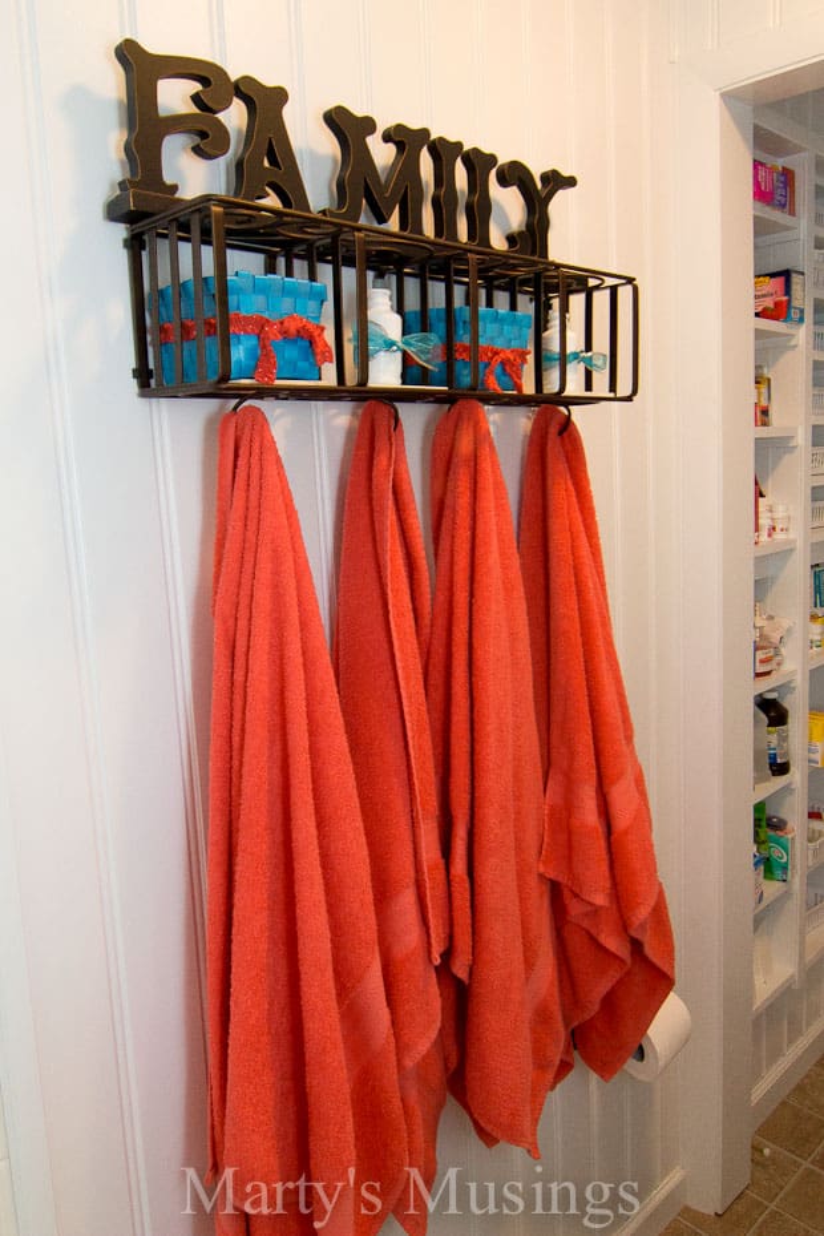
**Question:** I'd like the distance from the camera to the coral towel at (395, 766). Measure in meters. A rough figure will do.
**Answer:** 1.68

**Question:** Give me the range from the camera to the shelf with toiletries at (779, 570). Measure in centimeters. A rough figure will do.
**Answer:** 258

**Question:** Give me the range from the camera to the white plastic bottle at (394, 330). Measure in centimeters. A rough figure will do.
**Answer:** 162

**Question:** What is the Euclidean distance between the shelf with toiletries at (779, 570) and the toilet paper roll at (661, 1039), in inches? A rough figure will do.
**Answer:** 34

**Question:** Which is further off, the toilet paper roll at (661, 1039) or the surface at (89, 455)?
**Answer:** toilet paper roll at (661, 1039)

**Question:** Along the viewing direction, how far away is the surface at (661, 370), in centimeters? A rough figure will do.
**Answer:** 219

